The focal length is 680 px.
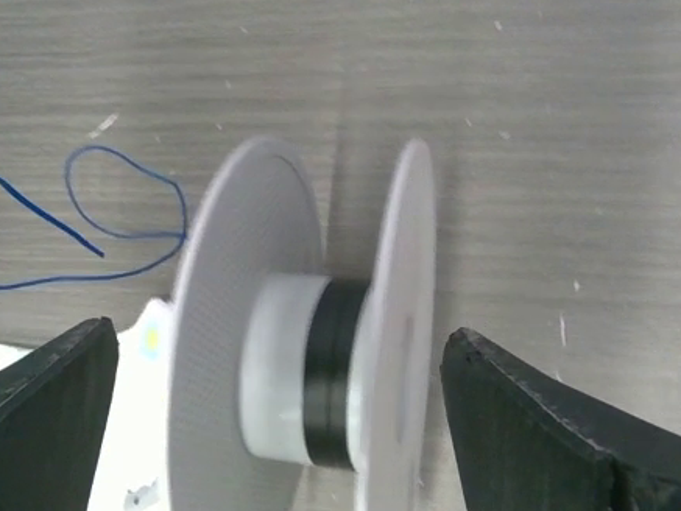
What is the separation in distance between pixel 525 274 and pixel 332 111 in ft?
0.484

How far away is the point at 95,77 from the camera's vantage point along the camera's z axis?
17.52 inches

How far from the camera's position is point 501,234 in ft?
1.255

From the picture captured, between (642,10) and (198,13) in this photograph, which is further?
(198,13)

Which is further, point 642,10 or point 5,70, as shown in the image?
point 5,70

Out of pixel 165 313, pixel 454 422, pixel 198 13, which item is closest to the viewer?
pixel 454 422

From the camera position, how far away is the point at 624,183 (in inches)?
14.62

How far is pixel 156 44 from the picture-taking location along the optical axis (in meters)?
0.437

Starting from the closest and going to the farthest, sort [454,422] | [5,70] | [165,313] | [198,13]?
[454,422], [165,313], [198,13], [5,70]

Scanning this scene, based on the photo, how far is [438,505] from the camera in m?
0.377

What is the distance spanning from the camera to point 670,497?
6.4cm

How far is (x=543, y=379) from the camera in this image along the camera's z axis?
0.113 metres

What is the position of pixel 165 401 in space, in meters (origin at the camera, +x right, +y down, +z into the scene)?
(-0.054, 0.045, 0.205)

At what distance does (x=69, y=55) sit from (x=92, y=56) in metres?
0.019

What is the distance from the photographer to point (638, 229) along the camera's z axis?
1.207ft

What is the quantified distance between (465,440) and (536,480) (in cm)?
3.6

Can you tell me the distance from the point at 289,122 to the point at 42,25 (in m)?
0.199

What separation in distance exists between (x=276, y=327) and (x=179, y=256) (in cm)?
18.0

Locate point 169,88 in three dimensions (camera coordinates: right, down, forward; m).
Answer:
(-0.112, -0.109, 0.433)

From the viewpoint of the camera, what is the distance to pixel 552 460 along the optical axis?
91 mm

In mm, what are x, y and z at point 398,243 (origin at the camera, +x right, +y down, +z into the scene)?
(18, -4, 215)

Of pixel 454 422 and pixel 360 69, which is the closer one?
pixel 454 422

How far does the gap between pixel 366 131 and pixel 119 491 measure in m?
0.257
